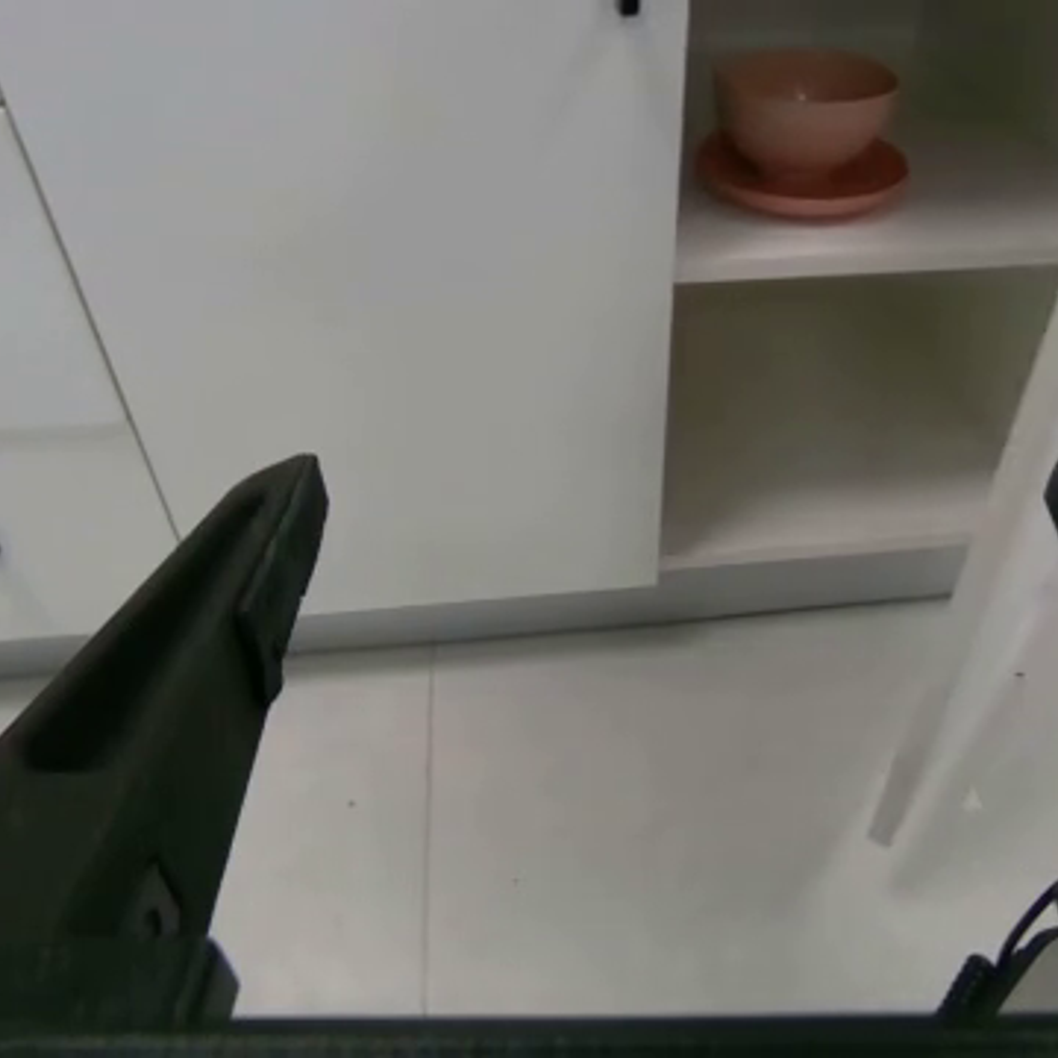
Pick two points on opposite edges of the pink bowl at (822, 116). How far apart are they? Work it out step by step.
Physical span ~ 12.9 cm
Endpoints: (721, 116), (889, 116)
Span in pixels = 889 - 721 = 168 px
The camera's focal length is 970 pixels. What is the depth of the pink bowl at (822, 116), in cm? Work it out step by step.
Distance from the camera = focal length * physical span / span in pixels = 970 * 12.9 / 168 = 74.5 cm
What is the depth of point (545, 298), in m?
0.67
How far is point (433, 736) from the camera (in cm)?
87.1
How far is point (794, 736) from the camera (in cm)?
88.0
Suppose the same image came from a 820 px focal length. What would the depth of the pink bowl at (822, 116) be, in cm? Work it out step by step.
Distance from the camera = focal length * physical span / span in pixels = 820 * 12.9 / 168 = 63.0 cm
